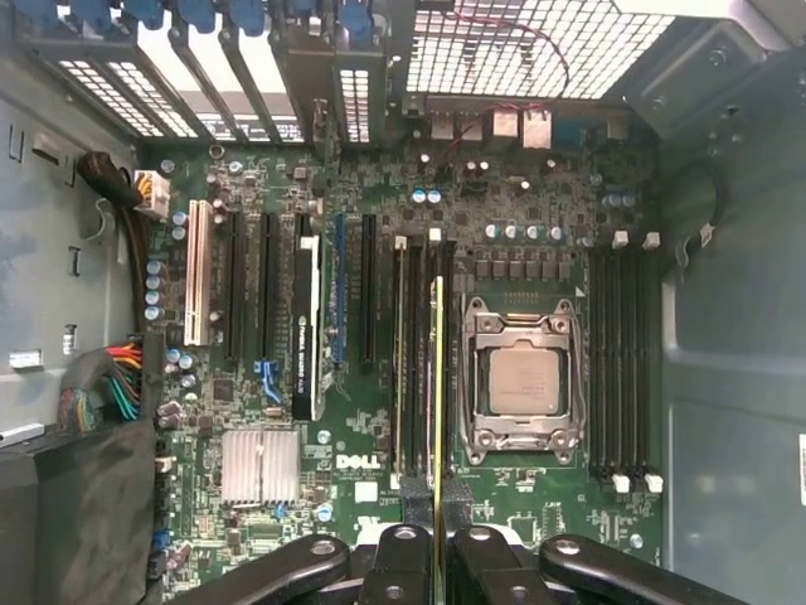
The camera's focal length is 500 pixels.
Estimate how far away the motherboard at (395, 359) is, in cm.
30.6
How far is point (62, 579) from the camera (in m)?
0.198
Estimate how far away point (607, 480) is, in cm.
29.7
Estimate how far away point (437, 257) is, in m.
0.307
